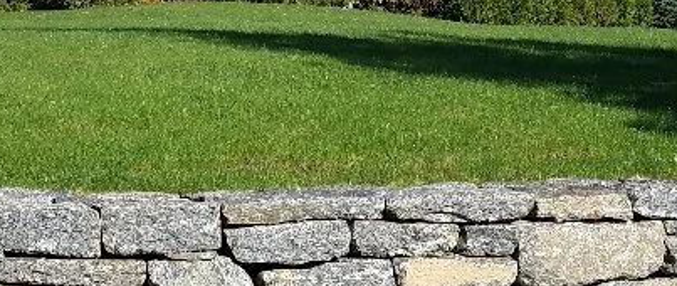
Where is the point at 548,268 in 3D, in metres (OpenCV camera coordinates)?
(0.81, 0.48, 5.14)

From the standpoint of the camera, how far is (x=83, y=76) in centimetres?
879

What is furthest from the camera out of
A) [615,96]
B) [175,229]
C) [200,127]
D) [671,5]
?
[671,5]

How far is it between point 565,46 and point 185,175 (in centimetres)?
781

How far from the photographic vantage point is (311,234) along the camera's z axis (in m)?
4.92

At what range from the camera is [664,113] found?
7.97m

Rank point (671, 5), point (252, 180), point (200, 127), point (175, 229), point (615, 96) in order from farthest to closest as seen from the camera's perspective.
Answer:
point (671, 5) → point (615, 96) → point (200, 127) → point (252, 180) → point (175, 229)

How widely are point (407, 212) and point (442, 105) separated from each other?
302 centimetres

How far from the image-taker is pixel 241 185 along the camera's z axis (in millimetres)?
5639

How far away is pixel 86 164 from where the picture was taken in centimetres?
608

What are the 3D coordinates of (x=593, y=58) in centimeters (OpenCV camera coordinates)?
(222, -75, 1155)

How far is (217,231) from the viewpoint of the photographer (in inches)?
191

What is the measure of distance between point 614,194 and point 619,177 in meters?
0.93

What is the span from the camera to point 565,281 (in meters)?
5.17

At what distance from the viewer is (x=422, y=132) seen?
7.04m

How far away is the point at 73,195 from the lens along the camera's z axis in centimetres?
504

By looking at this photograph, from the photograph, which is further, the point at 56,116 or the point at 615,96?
the point at 615,96

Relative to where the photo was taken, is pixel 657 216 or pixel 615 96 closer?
pixel 657 216

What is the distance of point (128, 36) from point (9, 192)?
731cm

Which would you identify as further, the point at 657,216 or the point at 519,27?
the point at 519,27

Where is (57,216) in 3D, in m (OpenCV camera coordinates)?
(-1.04, 0.27, 4.73)

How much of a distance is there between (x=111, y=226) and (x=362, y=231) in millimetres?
950

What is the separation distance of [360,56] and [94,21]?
20.8 feet
